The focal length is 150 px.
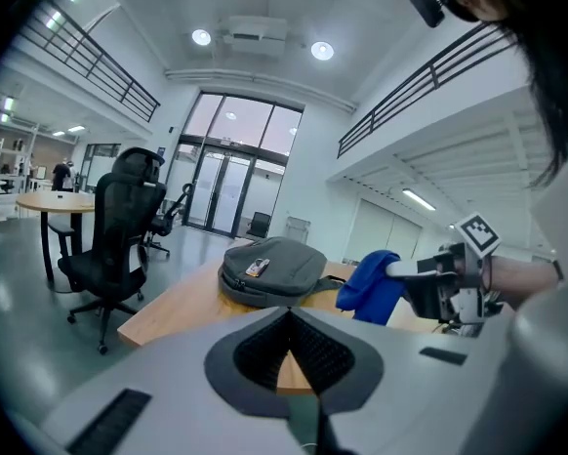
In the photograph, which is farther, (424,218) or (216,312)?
(424,218)

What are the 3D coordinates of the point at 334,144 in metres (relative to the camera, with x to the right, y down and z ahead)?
(1.502, -2.536, 4.018)

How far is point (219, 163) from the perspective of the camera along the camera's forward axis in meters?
4.098

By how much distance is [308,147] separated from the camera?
3.995 metres

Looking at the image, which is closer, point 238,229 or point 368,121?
point 368,121

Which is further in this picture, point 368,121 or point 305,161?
point 305,161

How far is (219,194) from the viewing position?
13.647 ft

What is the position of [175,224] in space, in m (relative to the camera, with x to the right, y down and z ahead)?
(-3.081, -0.118, 3.666)

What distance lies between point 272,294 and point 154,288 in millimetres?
1617

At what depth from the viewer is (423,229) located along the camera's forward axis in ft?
15.054

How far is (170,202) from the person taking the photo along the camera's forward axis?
4.034m

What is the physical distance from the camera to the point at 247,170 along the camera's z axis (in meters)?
4.178

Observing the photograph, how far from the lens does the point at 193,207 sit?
411.4 centimetres

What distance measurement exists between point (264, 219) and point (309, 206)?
131.7cm

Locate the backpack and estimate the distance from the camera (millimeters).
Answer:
(270, 271), 428 millimeters

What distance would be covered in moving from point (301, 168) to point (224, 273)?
4.117m

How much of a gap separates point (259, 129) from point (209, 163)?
184.2 centimetres

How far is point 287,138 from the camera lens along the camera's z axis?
4163 mm

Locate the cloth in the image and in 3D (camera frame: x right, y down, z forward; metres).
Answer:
(370, 285), at (0.139, 0.093, 0.207)
